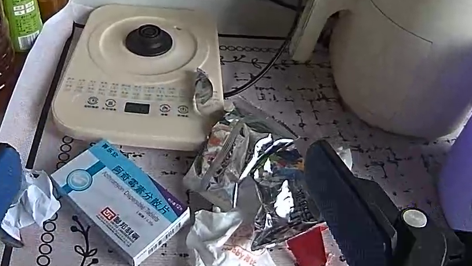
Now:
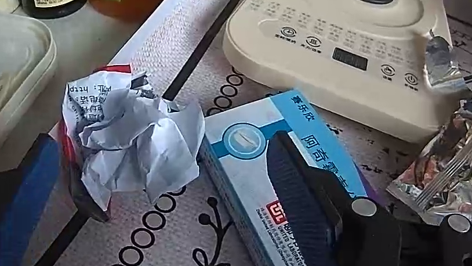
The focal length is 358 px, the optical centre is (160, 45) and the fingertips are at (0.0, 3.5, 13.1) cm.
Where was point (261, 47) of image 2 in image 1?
[76, 117]
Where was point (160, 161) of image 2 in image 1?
[36, 205]
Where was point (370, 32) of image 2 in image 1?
[151, 82]
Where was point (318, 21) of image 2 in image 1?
[112, 85]
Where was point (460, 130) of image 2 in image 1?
[218, 138]
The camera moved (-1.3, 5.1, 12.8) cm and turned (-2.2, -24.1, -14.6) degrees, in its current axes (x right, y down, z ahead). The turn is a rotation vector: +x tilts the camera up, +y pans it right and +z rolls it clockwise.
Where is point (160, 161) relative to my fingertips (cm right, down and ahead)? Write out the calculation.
Match in image 1: (36, 205)
Lens distortion: too large to triangulate
Depth ≈ 12.6 cm
Right of the camera = (x - centre x) · depth / focal length = (160 - 160) · 12.6 / 358 = 0.0 cm
Down from the camera = (y - centre y) · depth / focal length = (161 - 45) · 12.6 / 358 = 4.1 cm
Offset = (right, down, depth) - fingertips = (0.0, 4.1, 12.6) - (0.0, 3.5, 13.1) = (0.0, 0.6, -0.5) cm
Would the fingertips close on that exact spot? yes
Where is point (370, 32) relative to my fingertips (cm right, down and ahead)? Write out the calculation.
Match in image 1: (151, 82)
Lens distortion: too large to triangulate
Depth ≈ 22.3 cm
Right of the camera ≈ 14.9 cm
Down from the camera ≈ -0.9 cm
Offset = (right, down, depth) - fingertips = (14.9, -0.9, 22.3) - (0.0, 3.5, 13.1) = (14.9, -4.4, 9.2) cm
Would the fingertips close on that exact spot? no
